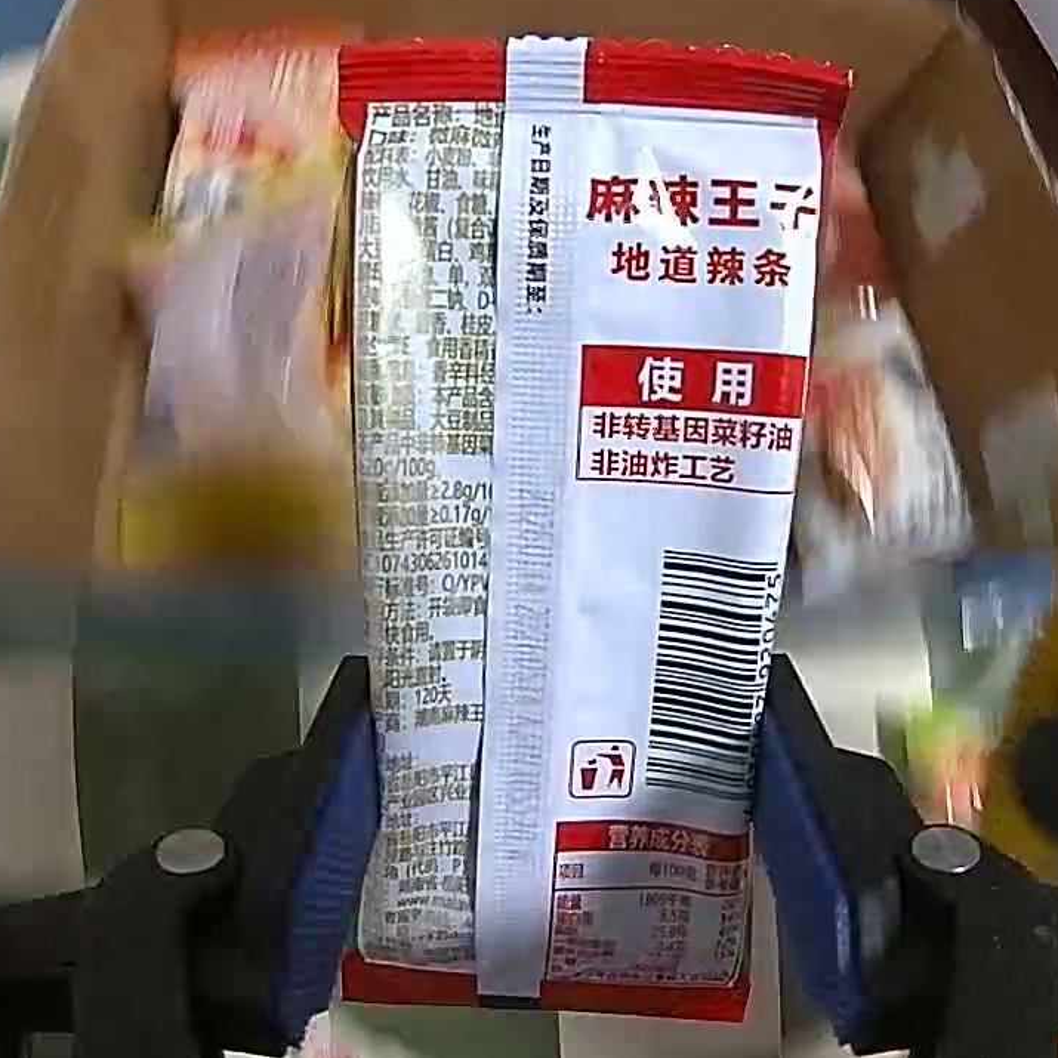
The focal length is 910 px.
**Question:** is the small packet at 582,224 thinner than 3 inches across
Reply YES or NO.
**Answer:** YES

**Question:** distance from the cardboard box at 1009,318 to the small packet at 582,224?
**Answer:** 273 millimetres

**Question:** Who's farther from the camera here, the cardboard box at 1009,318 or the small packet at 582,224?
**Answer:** The cardboard box

